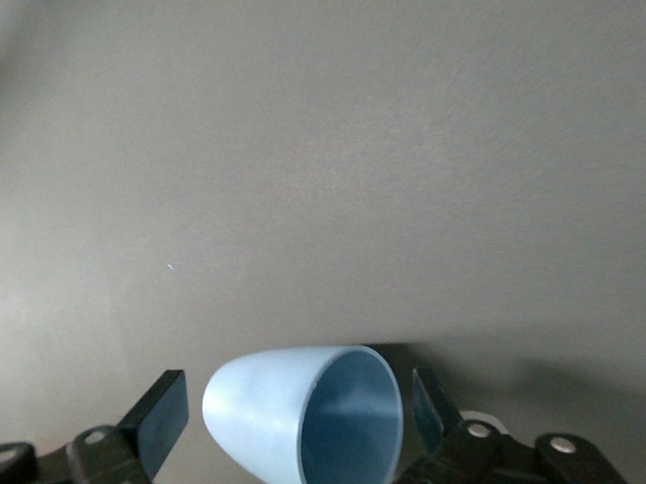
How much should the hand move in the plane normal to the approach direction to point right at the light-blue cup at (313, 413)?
right: 0.1 inches and down: 2.0 inches

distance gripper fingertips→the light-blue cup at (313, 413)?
approx 3.7 inches

